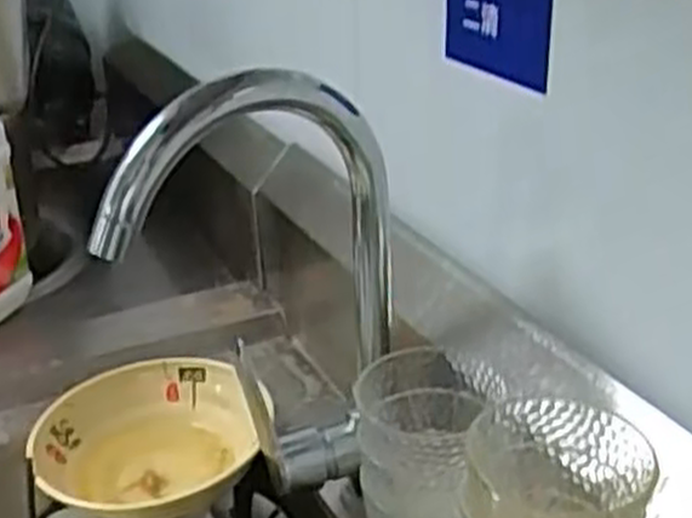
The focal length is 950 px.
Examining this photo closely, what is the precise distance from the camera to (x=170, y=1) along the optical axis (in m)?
1.376

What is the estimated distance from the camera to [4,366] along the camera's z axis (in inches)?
32.95

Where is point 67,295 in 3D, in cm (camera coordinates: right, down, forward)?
(-30.3, 4.1, 104.3)

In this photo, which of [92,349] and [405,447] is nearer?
[405,447]

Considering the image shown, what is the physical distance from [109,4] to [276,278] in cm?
68.5

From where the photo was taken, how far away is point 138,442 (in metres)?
0.781

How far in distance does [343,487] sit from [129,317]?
0.315 metres

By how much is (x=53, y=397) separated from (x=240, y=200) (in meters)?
0.290

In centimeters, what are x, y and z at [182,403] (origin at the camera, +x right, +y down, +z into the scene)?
(-13.9, 12.3, 80.9)

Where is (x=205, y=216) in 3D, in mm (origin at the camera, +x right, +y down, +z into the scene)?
(-147, -45, 1004)

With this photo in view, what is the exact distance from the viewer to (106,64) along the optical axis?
1.311m

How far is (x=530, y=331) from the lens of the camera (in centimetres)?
57.6

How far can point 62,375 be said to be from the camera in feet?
2.713

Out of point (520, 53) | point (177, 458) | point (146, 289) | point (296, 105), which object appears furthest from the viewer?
point (146, 289)

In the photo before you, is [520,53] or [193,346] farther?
[193,346]

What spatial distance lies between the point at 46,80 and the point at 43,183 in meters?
0.132

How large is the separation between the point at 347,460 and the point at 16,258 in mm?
455

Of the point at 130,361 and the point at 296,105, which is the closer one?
the point at 296,105

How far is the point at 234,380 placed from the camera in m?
0.799

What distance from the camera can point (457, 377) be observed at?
23.00 inches

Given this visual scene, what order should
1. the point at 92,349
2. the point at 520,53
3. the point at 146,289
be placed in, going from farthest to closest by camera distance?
the point at 146,289 → the point at 92,349 → the point at 520,53

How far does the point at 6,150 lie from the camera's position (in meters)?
0.887

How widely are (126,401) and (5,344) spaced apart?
6.47 inches
